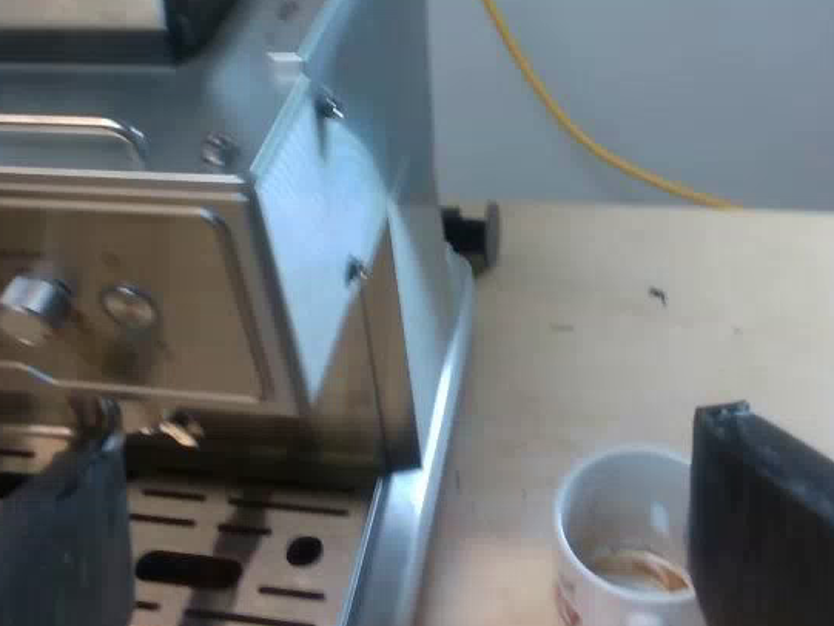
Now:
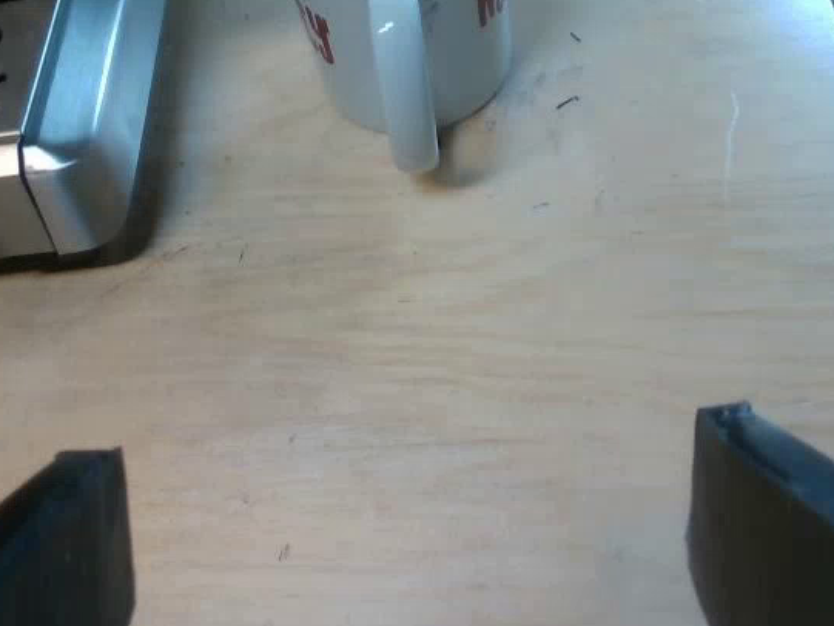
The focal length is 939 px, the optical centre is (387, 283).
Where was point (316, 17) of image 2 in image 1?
[573, 610]
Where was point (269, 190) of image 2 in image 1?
out of view
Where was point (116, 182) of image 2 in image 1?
out of view
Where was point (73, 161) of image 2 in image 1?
out of view
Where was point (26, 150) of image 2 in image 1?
out of view
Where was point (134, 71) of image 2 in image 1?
[412, 592]
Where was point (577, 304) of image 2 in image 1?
out of view
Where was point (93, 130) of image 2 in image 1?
out of view
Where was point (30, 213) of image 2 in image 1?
out of view
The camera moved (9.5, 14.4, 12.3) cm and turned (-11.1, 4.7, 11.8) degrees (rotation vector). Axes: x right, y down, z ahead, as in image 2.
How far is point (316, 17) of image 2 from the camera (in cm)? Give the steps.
Match in image 1: (573, 610)
Lens distortion: small
With the camera's turn undone = (573, 610) rotated by (11.1, -4.7, -11.8) degrees = (529, 381)
Shift in y = 381 - 17 = 364 px
Pixels from centre = 381 - 283 = 98 px
Depth = (focal length · move down - pixels from centre · move ahead) / shift = (939 · 14.4 - 98 · 12.3) / 364 = (13521.6 - 1205.4) / 364 = 12316.2 / 364 = 33.8 cm
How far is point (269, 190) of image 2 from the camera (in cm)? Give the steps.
Match in image 1: out of view, so can't triangulate
Depth ≈ 37.5 cm
